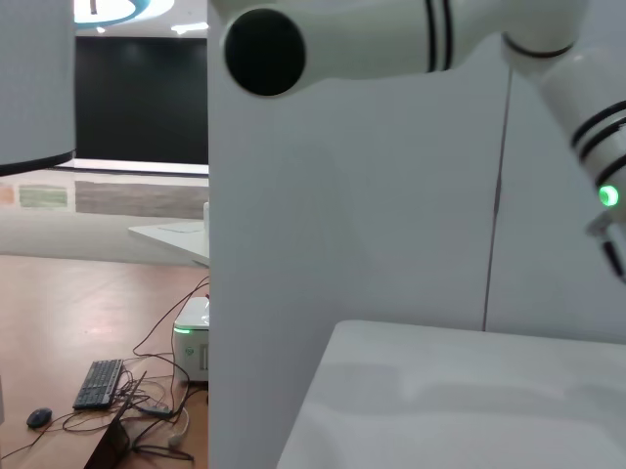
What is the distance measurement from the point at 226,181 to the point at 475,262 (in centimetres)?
32.9

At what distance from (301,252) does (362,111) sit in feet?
0.640

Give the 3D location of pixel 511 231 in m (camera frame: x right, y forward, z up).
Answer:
(0.232, 0.721, 0.006)

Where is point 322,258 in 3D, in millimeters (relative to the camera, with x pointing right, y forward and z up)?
(3, 766, -29)

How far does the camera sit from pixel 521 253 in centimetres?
72.4

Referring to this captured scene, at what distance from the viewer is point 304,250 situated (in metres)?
0.767

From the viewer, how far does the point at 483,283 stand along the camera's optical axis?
731 millimetres

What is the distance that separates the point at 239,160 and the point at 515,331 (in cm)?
40.7

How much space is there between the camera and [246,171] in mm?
750

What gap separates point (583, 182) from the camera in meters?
0.709

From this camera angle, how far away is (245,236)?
77.2cm

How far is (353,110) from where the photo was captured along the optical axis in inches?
27.95

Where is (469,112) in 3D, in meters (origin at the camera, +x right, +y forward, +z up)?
(0.176, 0.697, 0.145)

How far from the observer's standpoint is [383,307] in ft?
2.513

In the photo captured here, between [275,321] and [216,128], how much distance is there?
264 mm

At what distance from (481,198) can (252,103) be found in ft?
0.991

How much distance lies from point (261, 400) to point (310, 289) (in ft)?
0.547

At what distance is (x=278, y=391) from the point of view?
799 mm
